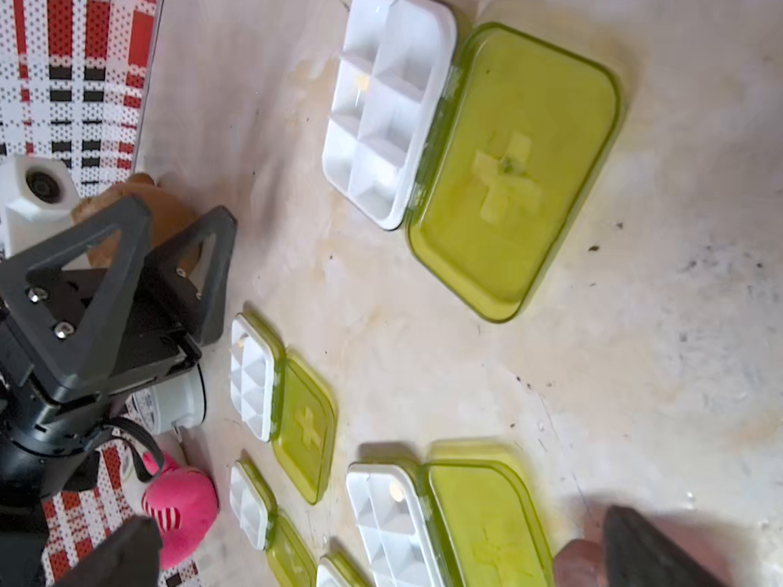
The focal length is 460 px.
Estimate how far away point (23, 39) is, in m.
0.455
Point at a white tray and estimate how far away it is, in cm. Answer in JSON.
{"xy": [401, 34], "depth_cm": 19.6}
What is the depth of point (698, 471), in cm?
15.7
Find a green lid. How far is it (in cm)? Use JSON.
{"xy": [532, 110], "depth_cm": 17.4}
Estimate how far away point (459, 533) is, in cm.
24.9
